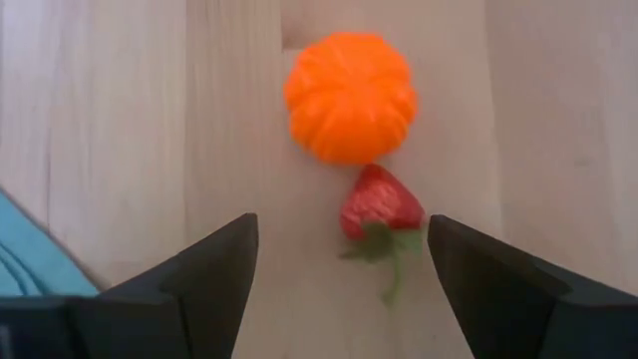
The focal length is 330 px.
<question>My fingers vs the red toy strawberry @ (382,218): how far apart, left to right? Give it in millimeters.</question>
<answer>About 14 mm to the right.</answer>
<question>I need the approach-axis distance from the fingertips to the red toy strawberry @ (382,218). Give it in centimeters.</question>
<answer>About 1.4 cm along the axis.</answer>
